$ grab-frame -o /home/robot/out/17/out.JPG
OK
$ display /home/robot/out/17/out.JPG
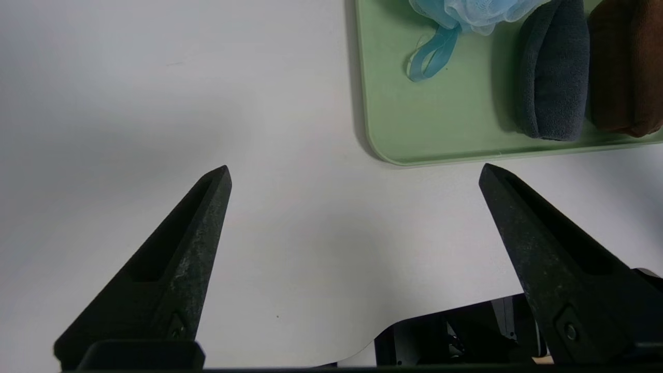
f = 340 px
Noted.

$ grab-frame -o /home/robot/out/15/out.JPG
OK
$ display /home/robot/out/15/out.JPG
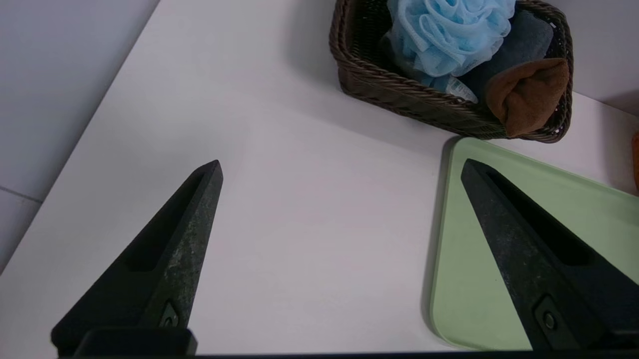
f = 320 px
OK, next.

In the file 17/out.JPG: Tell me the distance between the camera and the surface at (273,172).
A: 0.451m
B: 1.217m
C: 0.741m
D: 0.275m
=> D
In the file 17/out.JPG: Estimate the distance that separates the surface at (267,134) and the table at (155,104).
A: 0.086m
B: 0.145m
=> A
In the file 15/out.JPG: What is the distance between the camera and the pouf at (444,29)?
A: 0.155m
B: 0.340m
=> B
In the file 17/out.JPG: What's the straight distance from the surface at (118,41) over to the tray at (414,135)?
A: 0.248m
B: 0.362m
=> A
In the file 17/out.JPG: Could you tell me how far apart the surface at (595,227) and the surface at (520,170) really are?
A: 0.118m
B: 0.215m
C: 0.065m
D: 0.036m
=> A
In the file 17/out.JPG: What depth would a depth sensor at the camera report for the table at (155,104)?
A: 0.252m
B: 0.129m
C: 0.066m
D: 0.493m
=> A
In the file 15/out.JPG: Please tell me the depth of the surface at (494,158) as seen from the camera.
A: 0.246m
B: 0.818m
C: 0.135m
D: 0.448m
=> D
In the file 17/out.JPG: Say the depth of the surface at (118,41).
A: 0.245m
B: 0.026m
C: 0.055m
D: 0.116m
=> A
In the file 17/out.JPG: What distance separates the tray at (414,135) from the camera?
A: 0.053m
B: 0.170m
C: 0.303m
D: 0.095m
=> C
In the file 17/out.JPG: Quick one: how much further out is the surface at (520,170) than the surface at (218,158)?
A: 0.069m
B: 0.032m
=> A
